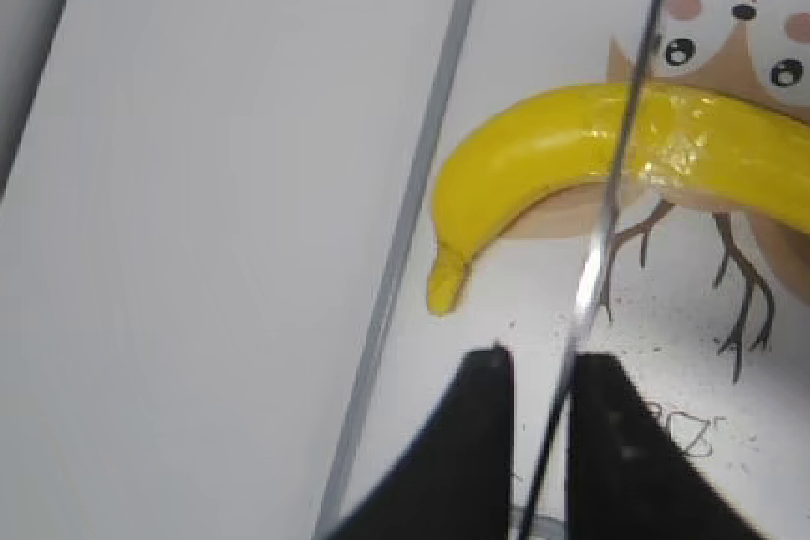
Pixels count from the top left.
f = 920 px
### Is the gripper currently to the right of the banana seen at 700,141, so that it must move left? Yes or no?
no

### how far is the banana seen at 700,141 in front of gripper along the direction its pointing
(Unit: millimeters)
182

